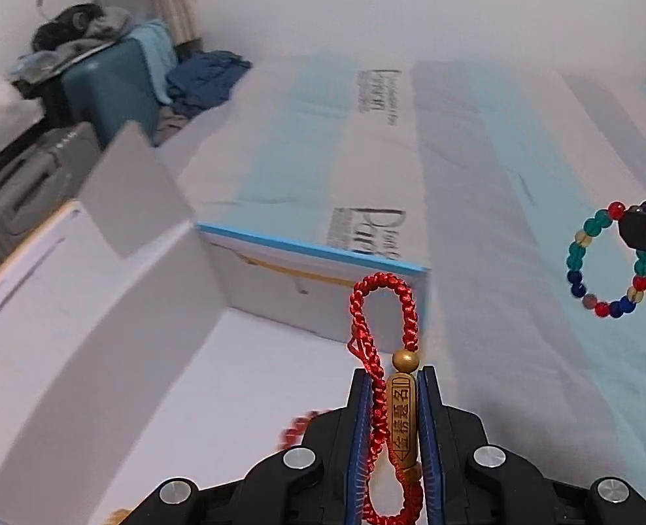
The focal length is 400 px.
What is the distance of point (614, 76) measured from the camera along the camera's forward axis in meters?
0.918

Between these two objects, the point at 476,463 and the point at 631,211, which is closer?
the point at 476,463

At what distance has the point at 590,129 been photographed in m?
0.731

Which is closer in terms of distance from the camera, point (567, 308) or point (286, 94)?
point (567, 308)

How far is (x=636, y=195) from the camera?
55.1 centimetres

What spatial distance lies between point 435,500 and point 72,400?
31.2cm

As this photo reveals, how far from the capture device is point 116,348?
0.310m

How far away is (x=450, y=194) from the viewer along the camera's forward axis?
58.4 cm

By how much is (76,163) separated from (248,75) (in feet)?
1.735

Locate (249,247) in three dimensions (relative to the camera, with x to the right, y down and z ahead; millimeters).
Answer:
(-66, -14, 357)

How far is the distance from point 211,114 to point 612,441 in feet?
3.302

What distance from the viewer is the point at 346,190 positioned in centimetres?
62.0

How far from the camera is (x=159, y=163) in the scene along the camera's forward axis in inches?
13.94

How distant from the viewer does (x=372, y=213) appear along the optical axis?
22.31 inches

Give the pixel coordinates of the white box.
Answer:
(42,316)

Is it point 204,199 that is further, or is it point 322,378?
point 204,199

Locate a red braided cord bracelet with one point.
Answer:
(386,309)

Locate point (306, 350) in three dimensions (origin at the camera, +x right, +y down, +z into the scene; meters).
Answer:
(-0.017, 0.086, 0.389)

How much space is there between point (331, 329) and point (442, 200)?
29.8cm
